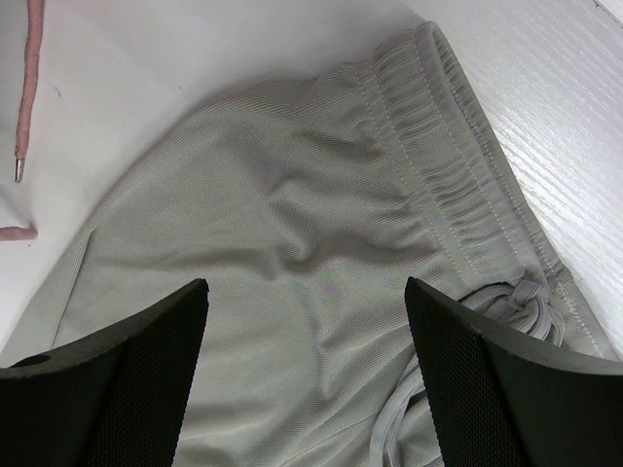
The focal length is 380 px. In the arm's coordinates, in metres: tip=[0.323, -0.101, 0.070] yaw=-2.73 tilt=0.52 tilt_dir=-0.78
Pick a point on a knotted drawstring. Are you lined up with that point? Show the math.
Knotted drawstring: pixel (520, 305)
Spot straight below the gripper: (326, 237)
Gap right in the image ~ 0.092 m
Gap up in the image ~ -0.021 m
Image right, in the arm's axes = (cos(yaw), sin(yaw)) = (cos(-2.73), sin(-2.73)) = (-0.916, -0.400)
Image up, in the arm's axes = (-sin(yaw), cos(yaw)) = (0.400, -0.916)
Move = gap right * image right + gap up * image up = 0.092 * (-0.916, -0.400) + (-0.021) * (0.400, -0.916) = (-0.093, -0.018) m
New position = tip + move = (0.323, -0.101) + (-0.093, -0.018) = (0.230, -0.119) m
Length of the move = sqrt((-0.093)**2 + (-0.018)**2) = 0.095 m
Lined up (within 0.02 m)? 0.095 >= 0.02, so no
